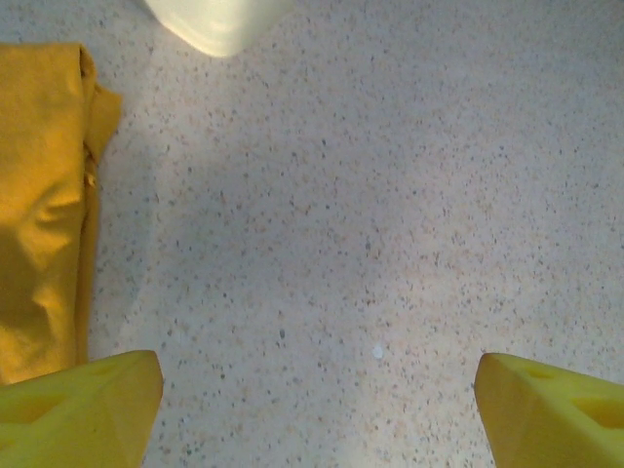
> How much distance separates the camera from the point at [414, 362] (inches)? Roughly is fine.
Approx. 10 in.
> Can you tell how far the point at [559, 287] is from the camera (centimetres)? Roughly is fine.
Approx. 30 cm.
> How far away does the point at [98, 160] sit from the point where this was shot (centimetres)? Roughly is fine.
Approx. 23 cm.
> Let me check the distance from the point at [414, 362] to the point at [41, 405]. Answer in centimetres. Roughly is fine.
Approx. 22 cm.
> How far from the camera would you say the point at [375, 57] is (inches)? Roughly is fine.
Approx. 13 in.
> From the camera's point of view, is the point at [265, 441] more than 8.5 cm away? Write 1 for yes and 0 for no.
1
